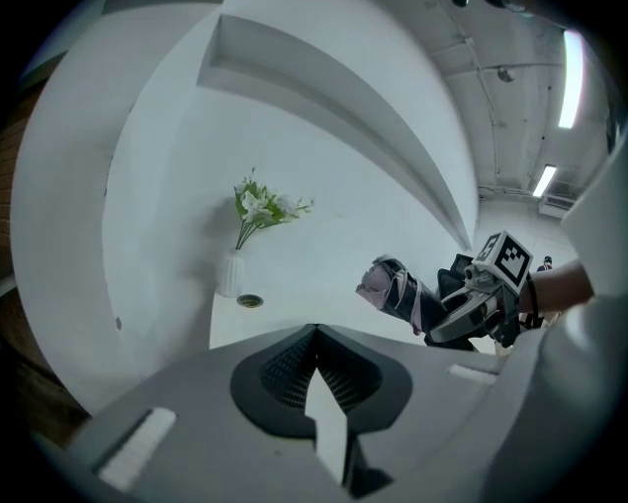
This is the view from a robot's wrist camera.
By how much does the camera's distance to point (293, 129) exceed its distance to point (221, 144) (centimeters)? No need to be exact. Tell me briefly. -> It's 8 centimetres farther away.
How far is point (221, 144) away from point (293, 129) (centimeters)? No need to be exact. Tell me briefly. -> ~22 centimetres
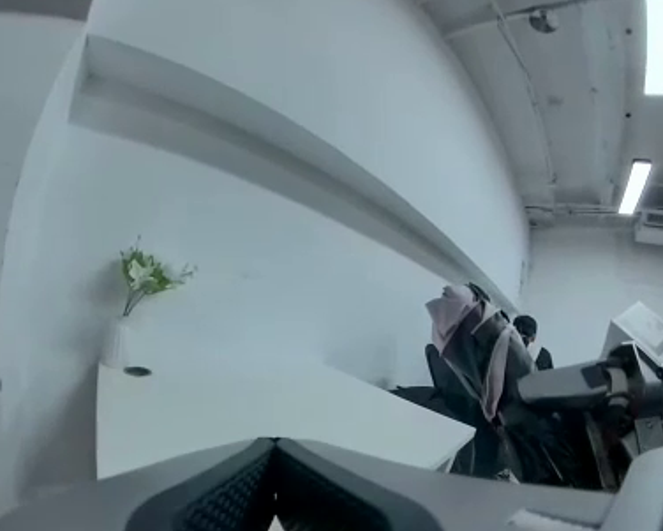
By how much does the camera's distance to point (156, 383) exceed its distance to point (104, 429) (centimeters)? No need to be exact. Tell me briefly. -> It's 21 centimetres farther away.
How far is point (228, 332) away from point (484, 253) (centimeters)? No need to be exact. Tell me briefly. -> ~196 centimetres
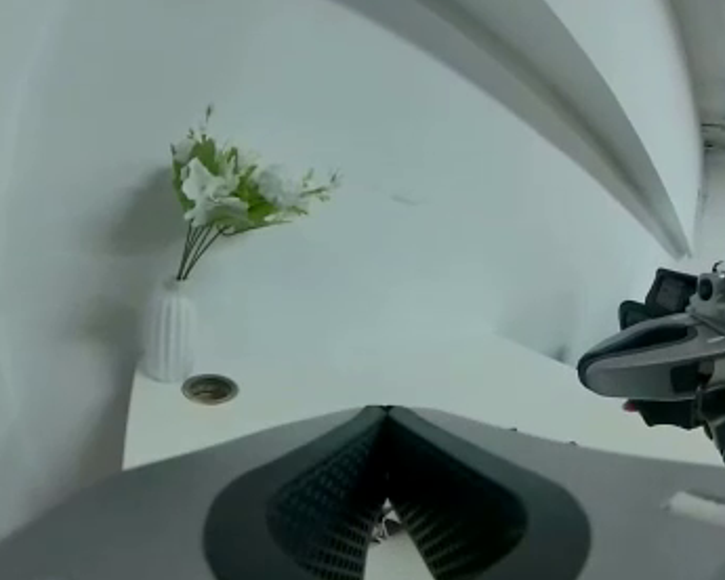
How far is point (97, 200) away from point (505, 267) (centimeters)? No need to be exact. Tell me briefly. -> ~82 centimetres
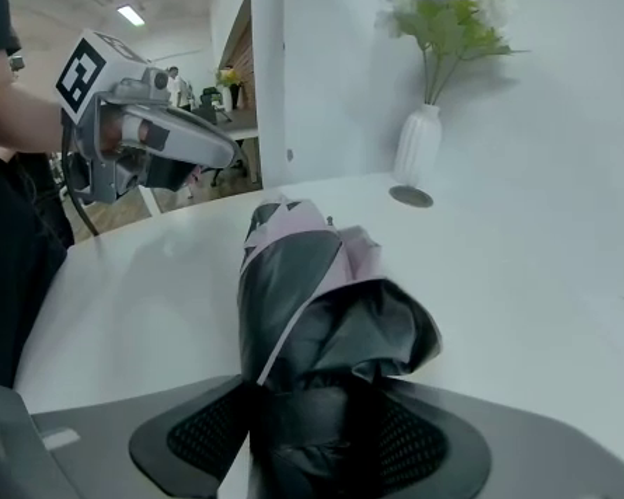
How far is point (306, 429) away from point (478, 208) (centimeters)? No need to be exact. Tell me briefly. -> ~36 centimetres
